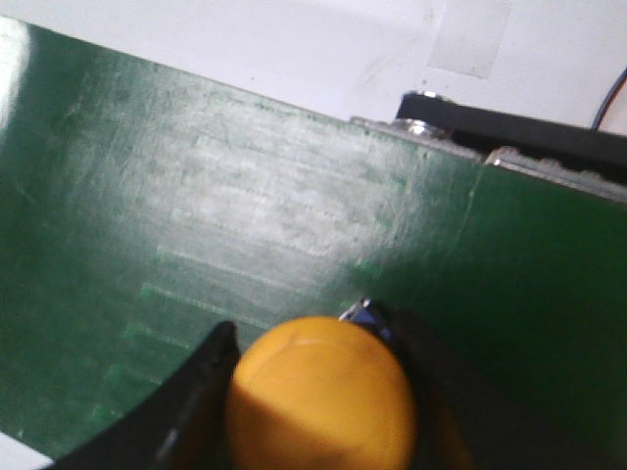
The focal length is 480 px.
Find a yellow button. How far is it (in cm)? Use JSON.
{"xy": [318, 400], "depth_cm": 8.5}
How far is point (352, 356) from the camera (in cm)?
8.9
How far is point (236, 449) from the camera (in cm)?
8.6
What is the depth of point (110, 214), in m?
0.185
